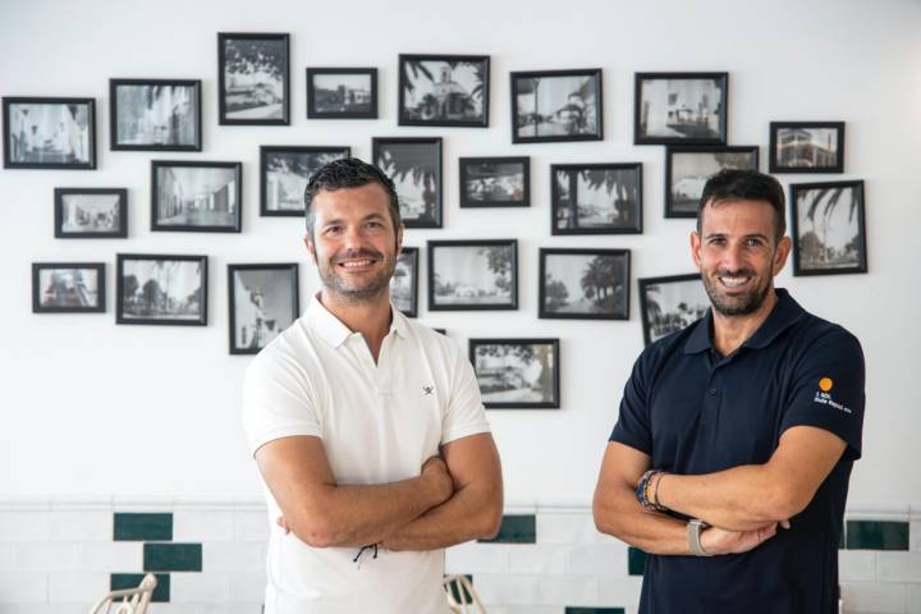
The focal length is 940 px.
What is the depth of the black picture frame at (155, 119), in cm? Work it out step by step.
Edge pixels: (109, 115), (201, 115)
Actual span ≈ 30.3 cm
Apparent span = 201 − 109 = 92 px
Distance = focal length × actual span ÷ apparent span = 940 × 30.3 ÷ 92 = 309.6 cm
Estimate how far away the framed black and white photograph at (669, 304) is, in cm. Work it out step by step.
Edge pixels: (640, 311), (710, 304)
Actual span ≈ 22.9 cm
Apparent span = √((710 − 640)² + (311 − 304)²) = 70 px
Distance = focal length × actual span ÷ apparent span = 940 × 22.9 ÷ 70 = 307.5 cm
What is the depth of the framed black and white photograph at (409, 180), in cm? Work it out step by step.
Edge pixels: (408, 137), (408, 228)
Actual span ≈ 29.8 cm
Apparent span = 228 − 137 = 91 px
Distance = focal length × actual span ÷ apparent span = 940 × 29.8 ÷ 91 = 307.8 cm
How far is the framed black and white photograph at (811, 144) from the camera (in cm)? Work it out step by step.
Edge pixels: (769, 147), (844, 147)
Actual span ≈ 24.4 cm
Apparent span = 844 − 769 = 75 px
Distance = focal length × actual span ÷ apparent span = 940 × 24.4 ÷ 75 = 305.8 cm
